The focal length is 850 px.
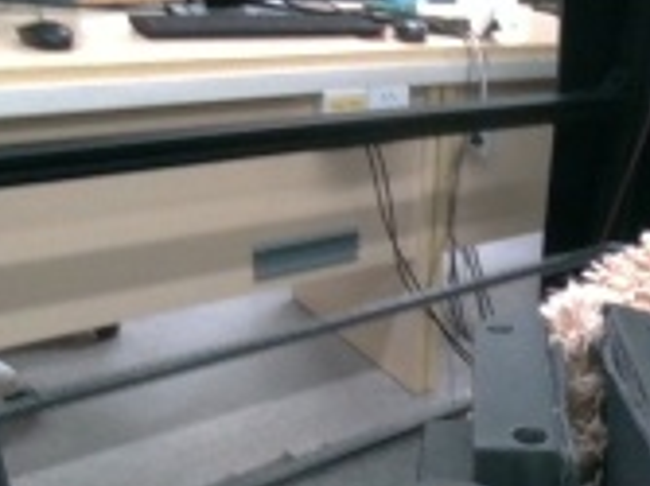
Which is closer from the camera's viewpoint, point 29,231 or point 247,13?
point 29,231

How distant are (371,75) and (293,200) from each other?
0.829 feet

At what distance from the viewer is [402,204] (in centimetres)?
162.8

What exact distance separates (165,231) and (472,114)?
1.777 ft

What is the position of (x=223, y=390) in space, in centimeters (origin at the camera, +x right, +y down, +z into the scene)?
(-20.7, 31.7, 184.5)

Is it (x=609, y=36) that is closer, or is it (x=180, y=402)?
(x=609, y=36)

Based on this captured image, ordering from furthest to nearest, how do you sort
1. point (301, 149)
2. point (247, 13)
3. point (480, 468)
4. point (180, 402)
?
point (180, 402)
point (247, 13)
point (301, 149)
point (480, 468)

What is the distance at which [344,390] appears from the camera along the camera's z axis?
1835mm

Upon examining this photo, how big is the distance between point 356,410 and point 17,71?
90.5cm

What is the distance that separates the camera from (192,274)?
58.70 inches

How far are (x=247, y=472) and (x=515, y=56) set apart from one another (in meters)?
0.931

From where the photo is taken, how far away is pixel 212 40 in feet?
4.931

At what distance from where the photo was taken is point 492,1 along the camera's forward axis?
1.984 m

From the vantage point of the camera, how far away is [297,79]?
4.612 ft

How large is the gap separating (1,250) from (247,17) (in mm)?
607

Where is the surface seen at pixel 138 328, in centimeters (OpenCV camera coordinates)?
(-42.6, 20.7, 208.9)

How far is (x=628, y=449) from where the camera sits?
0.083 meters

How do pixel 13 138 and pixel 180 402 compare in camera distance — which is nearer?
pixel 13 138

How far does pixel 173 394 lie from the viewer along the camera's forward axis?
1.837 metres

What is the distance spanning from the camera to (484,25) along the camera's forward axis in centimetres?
170.7

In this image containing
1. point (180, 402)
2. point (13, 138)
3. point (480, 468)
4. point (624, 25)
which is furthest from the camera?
point (180, 402)

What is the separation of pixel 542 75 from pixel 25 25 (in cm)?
90.3

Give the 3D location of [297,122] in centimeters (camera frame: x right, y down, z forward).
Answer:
(-2.8, -14.9, 110.7)
